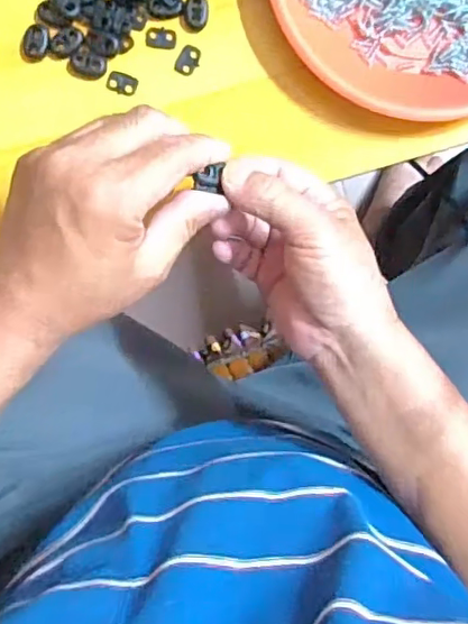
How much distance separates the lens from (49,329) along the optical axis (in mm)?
319

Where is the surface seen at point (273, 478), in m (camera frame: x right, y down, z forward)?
(0.023, 0.093, 0.365)

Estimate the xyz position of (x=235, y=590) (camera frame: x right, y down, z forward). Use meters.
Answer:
(0.001, 0.121, 0.289)

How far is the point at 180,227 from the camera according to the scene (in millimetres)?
331

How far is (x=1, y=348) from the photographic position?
313 mm

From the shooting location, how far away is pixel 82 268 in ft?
0.979

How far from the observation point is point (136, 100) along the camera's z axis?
40.3cm

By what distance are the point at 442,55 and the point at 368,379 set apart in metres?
0.216

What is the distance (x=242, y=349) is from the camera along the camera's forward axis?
61.1 centimetres

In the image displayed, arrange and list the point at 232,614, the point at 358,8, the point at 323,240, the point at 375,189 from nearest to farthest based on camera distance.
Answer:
the point at 232,614
the point at 323,240
the point at 358,8
the point at 375,189

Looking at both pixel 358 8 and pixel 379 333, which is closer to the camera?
pixel 379 333

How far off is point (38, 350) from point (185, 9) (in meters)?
0.228

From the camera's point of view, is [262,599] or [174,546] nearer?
[262,599]

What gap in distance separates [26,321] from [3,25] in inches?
8.17

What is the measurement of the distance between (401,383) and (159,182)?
162mm

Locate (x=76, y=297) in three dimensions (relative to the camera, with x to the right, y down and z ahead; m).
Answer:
(-0.073, -0.007, 0.308)

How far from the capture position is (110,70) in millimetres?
400

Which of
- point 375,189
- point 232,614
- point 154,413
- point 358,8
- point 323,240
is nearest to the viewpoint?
point 232,614

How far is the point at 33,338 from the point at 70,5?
0.695 ft

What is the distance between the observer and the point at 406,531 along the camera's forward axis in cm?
35.0

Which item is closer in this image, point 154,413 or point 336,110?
point 336,110

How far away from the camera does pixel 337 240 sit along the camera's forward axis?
0.322 metres

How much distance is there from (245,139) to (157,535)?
9.34 inches
